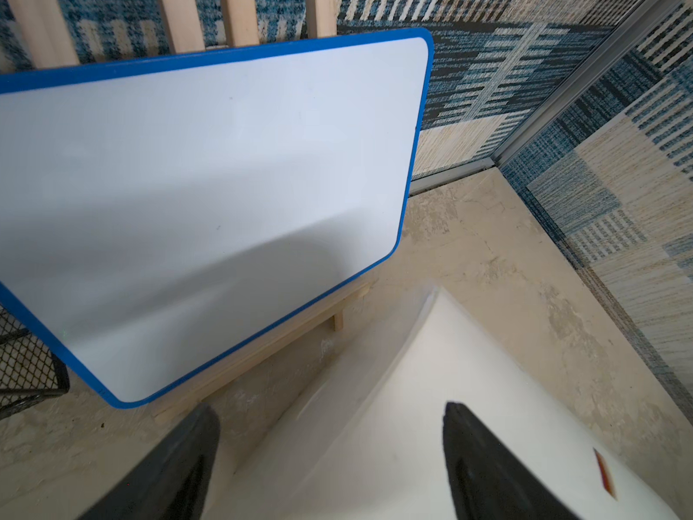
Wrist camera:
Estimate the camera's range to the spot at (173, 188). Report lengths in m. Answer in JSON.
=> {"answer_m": 0.143}
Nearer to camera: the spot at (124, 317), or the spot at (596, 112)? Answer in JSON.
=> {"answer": "spot at (124, 317)"}
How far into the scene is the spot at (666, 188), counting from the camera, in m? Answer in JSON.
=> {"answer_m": 0.488}
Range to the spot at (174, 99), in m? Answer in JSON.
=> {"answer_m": 0.123}
